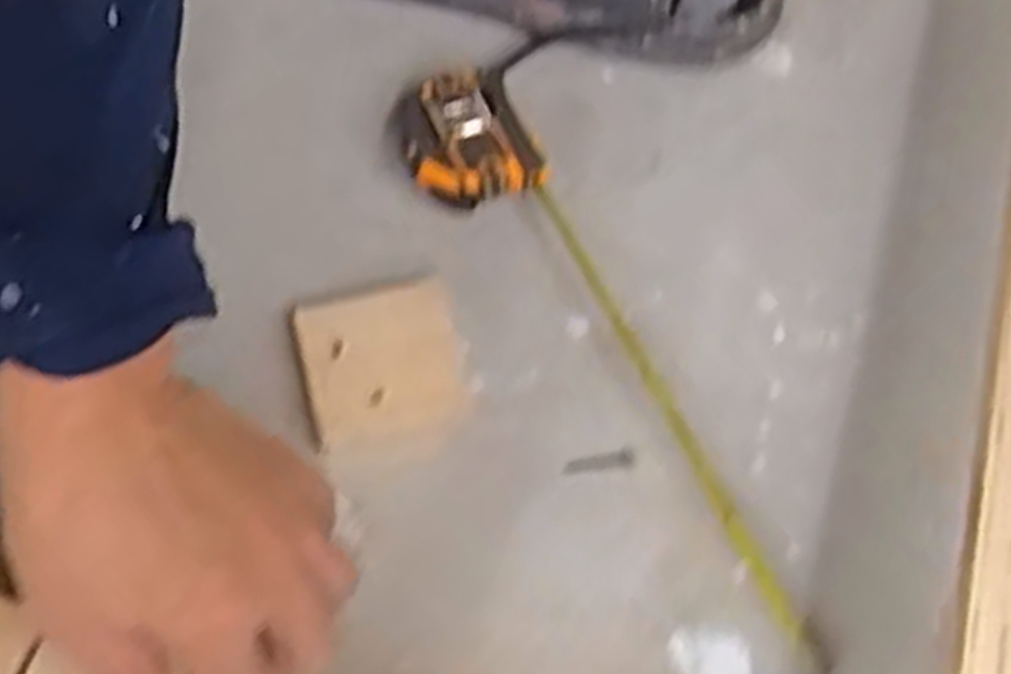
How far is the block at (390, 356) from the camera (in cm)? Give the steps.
Edge pixels: (301, 389), (465, 349)
Actual size ≈ 7.9 cm
Apparent size = sqrt((465 - 301)^2 + (389 - 349)^2) = 169 px
Focal length ≈ 1230 px
Depth = focal length * actual size / apparent size = 1230 * 7.9 / 169 = 57.5 cm
